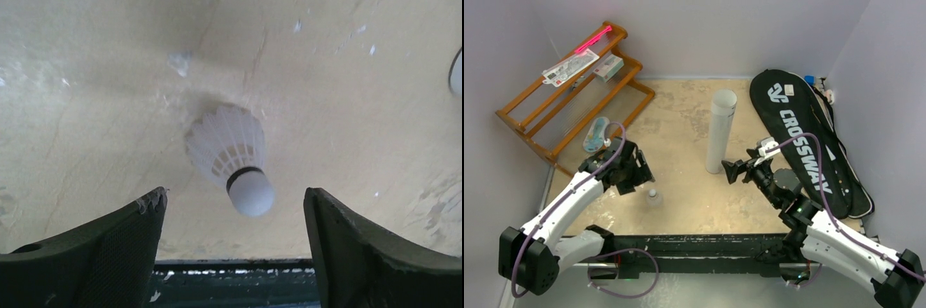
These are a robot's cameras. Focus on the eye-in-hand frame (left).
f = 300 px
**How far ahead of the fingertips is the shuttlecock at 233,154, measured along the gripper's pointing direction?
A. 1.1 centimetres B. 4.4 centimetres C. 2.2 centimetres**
B

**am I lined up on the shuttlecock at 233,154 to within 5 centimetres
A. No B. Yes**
B

